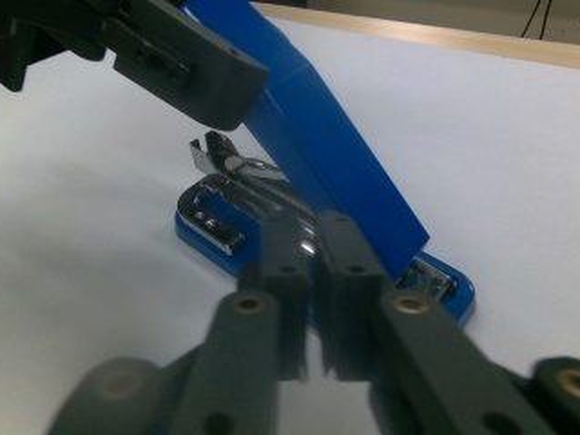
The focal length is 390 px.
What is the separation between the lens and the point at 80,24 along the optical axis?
0.313 ft

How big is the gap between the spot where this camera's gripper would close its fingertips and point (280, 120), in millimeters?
38

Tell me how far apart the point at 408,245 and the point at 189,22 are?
0.281 ft

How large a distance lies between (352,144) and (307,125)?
0.052 feet

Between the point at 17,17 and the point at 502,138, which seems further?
the point at 502,138

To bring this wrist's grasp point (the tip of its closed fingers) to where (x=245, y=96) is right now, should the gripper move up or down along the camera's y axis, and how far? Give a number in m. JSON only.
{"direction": "up", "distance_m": 0.043}

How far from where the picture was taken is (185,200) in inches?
7.32

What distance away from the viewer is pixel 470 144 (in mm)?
226

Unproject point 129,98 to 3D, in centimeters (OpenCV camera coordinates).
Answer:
(-12.8, -9.5, 30.6)

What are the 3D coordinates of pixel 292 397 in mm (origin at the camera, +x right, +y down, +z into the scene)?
(1, 60, 131)

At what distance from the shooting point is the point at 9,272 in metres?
0.18

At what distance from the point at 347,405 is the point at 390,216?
64 millimetres

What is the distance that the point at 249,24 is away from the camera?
12.2cm

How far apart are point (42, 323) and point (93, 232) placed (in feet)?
0.17

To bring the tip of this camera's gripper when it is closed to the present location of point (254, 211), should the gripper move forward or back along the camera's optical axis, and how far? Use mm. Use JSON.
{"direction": "forward", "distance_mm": 52}

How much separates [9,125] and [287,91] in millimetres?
280

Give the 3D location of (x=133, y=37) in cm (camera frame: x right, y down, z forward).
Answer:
(-4.1, -4.7, 10.1)

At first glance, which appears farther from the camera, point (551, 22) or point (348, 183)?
point (551, 22)

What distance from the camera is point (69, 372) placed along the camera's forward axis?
142 mm

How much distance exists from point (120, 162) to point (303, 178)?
0.16 meters

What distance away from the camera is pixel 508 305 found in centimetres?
15.1

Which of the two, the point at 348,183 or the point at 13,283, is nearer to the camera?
the point at 348,183

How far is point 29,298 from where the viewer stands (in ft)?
0.55

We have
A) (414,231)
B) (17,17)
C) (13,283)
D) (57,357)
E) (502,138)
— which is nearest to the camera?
(17,17)

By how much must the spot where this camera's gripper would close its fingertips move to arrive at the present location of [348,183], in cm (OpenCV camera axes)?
(1.5, -1.9, 0.9)

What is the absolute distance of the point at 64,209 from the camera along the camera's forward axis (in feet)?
0.70

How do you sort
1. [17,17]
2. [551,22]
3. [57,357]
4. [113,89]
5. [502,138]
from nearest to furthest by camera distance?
1. [17,17]
2. [57,357]
3. [502,138]
4. [113,89]
5. [551,22]
